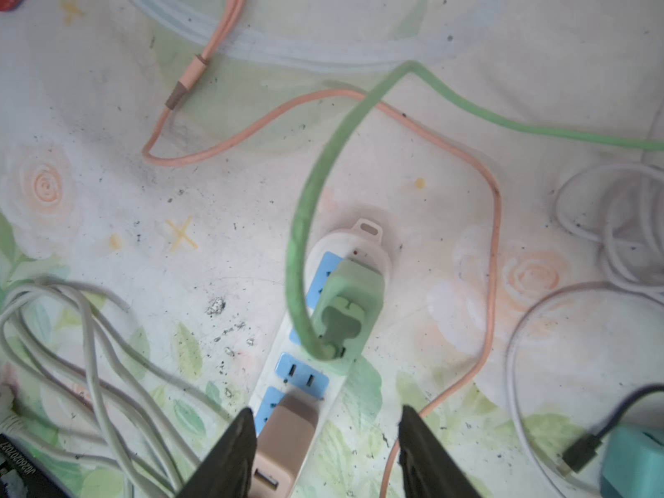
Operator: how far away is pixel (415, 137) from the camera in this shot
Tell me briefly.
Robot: The depth of pixel (415, 137) is 17.8 centimeters.
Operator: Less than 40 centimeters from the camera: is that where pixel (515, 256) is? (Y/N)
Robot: Y.
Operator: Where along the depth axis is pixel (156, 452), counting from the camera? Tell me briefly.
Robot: In camera coordinates, pixel (156, 452) has a depth of 22.6 centimeters.
